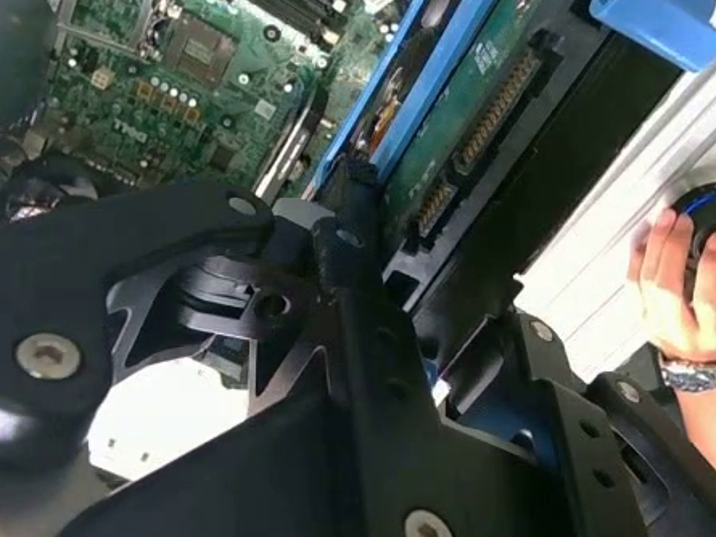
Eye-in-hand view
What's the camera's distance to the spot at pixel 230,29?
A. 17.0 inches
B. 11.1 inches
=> A
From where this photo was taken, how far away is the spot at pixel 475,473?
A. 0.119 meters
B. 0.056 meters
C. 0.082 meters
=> C
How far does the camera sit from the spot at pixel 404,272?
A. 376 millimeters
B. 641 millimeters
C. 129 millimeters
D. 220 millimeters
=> C
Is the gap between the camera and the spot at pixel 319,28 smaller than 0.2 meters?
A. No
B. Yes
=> A
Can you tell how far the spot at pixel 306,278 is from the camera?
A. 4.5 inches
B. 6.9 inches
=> A
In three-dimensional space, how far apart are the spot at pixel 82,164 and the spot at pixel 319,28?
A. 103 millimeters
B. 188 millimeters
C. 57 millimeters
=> B
